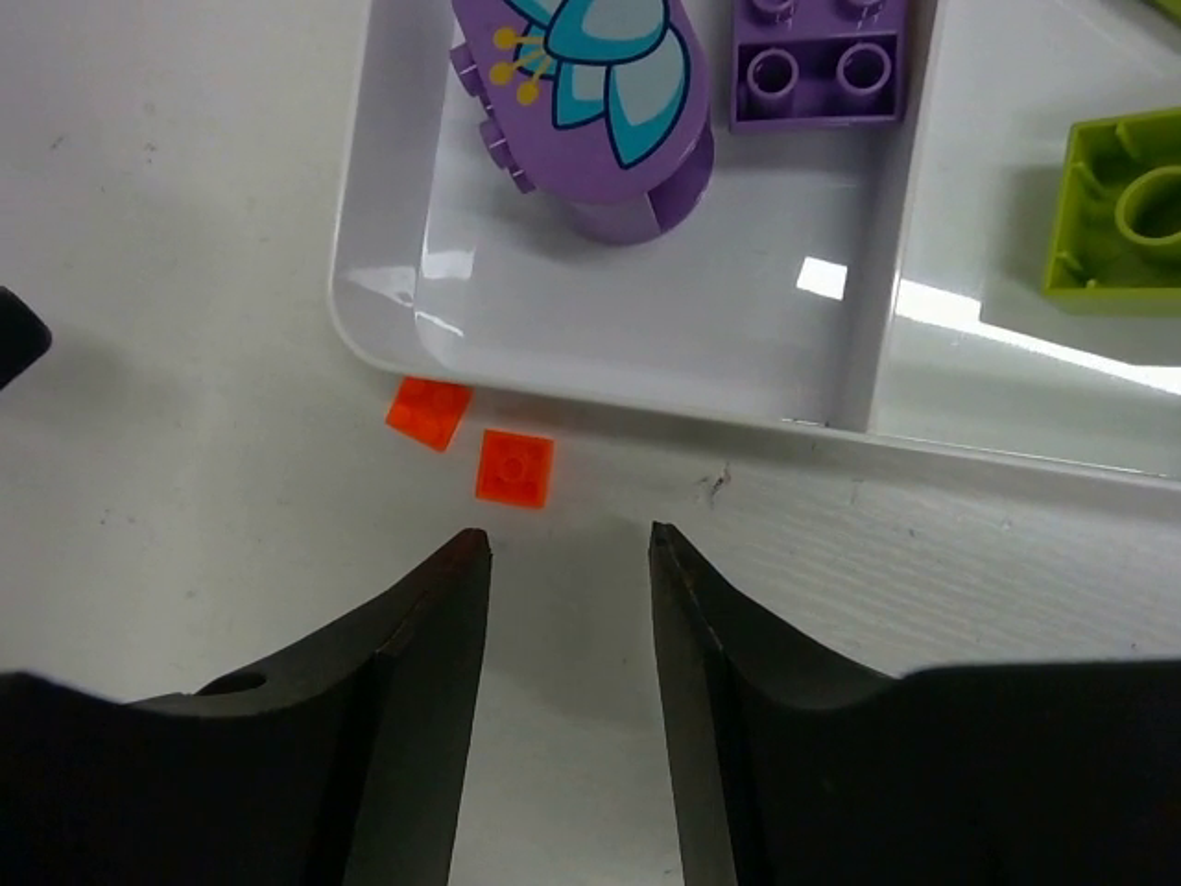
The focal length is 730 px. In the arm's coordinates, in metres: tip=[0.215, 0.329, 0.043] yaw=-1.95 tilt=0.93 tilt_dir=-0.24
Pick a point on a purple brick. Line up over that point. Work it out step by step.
Purple brick: at (818, 63)
Spot straight below the gripper: (588, 535)
Offset right in the image: about 0.052 m
Offset up in the image: about 0.090 m
Image right, in the arm's axes = (cos(yaw), sin(yaw)) = (cos(-1.95), sin(-1.95)) = (-0.370, -0.929)
Image up, in the arm's axes = (-sin(yaw), cos(yaw)) = (0.929, -0.370)
Move = offset right * image right + offset up * image up = 0.052 * (-0.370, -0.929) + 0.090 * (0.929, -0.370) = (0.064, -0.082) m
Goal = tip + move = (0.215, 0.329) + (0.064, -0.082) = (0.279, 0.247) m
Length of the move = sqrt(0.064^2 + (-0.082)^2) = 0.104 m
Lined up before the move (within 0.02 m)? 0.104 >= 0.02, so no
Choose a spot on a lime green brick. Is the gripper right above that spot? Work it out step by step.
Lime green brick: at (1117, 229)
Spot straight below the gripper: (588, 535)
Offset right in the image: about 0.103 m
Offset up in the image: about 0.055 m
Image right, in the arm's axes = (cos(yaw), sin(yaw)) = (cos(-1.95), sin(-1.95)) = (-0.370, -0.929)
Image up, in the arm's axes = (-sin(yaw), cos(yaw)) = (0.929, -0.370)
Move = offset right * image right + offset up * image up = 0.103 * (-0.370, -0.929) + 0.055 * (0.929, -0.370) = (0.013, -0.116) m
Goal = tip + move = (0.215, 0.329) + (0.013, -0.116) = (0.228, 0.213) m
Length of the move = sqrt(0.013^2 + (-0.116)^2) = 0.117 m
Lined up (within 0.02 m)? 0.117 >= 0.02, so no
